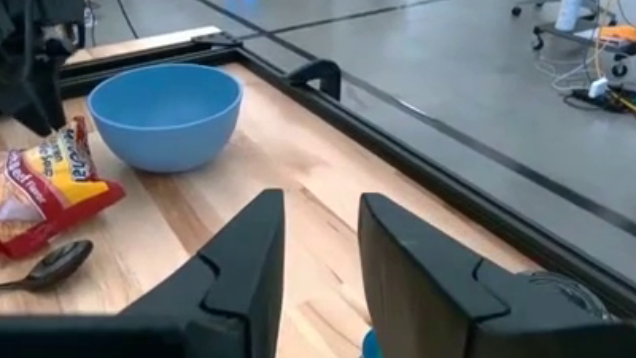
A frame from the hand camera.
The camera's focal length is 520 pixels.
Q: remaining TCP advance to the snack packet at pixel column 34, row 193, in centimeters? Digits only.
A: 26.7
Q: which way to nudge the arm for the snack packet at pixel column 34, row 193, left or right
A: left
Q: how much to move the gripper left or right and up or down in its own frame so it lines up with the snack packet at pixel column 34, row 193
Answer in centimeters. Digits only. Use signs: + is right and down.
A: -20.2, 13.7
